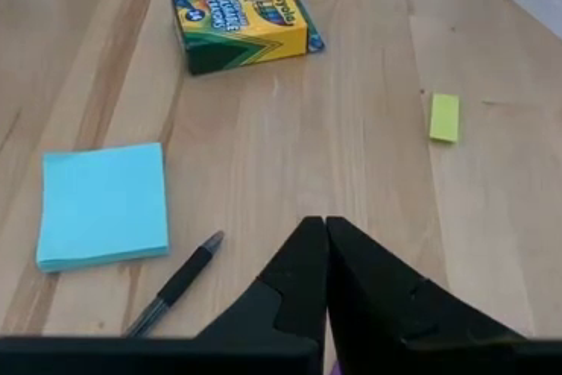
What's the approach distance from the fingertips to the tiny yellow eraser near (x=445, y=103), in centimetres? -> 26.8 cm or so.
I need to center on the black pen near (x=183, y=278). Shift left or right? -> Should be left.
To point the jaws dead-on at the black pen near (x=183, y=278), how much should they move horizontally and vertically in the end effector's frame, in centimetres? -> It's 6.5 cm left and 11.6 cm down in the gripper's frame.
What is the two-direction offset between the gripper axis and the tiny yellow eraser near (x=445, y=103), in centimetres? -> Shift 11.9 cm right and 4.2 cm down.
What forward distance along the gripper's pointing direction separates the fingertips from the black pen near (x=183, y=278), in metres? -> The black pen near (x=183, y=278): 0.150 m.
